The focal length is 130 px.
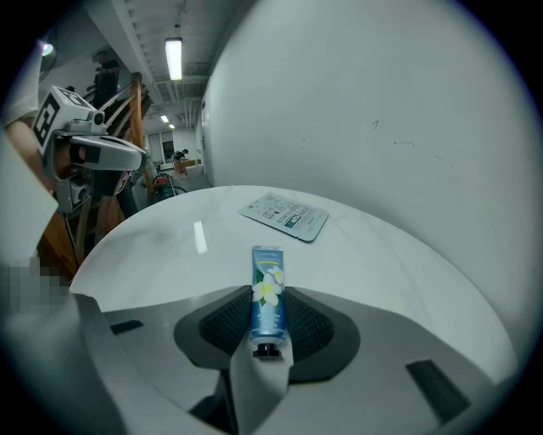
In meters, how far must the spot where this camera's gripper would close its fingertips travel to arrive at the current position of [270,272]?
0.02

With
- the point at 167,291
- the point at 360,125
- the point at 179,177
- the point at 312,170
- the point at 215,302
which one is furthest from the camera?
the point at 179,177

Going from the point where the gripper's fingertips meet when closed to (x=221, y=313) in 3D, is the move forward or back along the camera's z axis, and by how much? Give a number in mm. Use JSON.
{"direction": "back", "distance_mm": 37}

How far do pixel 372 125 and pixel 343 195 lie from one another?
0.677 feet

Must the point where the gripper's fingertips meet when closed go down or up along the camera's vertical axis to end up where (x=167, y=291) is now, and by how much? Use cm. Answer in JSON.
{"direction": "down", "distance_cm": 2.0}

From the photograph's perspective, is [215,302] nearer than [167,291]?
Yes

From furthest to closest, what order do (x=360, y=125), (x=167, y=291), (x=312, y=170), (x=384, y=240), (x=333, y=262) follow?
(x=312, y=170)
(x=360, y=125)
(x=384, y=240)
(x=333, y=262)
(x=167, y=291)

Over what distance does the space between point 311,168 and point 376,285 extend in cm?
40.7

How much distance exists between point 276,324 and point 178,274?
12.0 cm

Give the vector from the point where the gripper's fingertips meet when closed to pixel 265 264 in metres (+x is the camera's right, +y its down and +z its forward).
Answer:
(0.004, -0.010, 0.025)

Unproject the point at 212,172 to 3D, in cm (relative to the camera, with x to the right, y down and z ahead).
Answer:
(-110.9, -102.5, 228.6)

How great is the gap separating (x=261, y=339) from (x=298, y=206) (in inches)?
9.17

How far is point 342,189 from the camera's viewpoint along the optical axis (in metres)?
0.34

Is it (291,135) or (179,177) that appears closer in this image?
(291,135)

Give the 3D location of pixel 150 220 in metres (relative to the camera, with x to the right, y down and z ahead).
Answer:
(-0.250, -0.008, 0.213)

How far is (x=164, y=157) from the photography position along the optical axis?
348.5cm

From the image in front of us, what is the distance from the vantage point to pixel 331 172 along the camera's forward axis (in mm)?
360

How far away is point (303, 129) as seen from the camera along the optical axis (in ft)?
1.31

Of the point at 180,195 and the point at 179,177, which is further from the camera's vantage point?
the point at 179,177

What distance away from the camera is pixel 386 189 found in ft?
0.78

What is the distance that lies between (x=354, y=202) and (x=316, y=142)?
23.5 cm

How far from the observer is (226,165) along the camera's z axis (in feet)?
4.40

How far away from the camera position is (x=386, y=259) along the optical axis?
0.15m

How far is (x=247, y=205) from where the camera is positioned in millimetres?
267

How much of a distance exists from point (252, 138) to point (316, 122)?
19.98 inches

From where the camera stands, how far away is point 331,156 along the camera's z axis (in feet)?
1.13

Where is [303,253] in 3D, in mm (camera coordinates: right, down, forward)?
(46, 39, 166)
